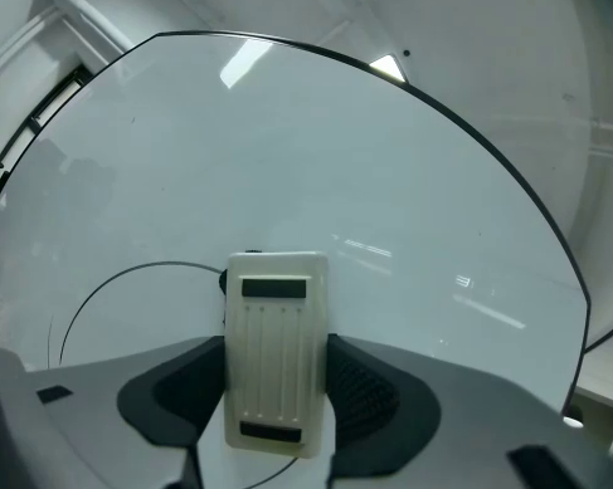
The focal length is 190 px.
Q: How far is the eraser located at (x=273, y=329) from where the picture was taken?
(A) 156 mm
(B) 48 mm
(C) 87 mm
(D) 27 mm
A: C
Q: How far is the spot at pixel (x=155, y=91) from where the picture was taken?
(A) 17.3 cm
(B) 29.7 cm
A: A
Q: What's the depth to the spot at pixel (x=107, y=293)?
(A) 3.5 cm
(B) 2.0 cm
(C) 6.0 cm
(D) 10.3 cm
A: D
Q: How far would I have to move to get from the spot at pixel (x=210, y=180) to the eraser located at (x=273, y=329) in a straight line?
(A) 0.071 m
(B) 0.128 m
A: B
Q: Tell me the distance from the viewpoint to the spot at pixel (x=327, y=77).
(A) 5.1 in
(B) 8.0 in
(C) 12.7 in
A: B
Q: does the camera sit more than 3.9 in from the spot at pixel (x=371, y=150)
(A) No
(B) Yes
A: B
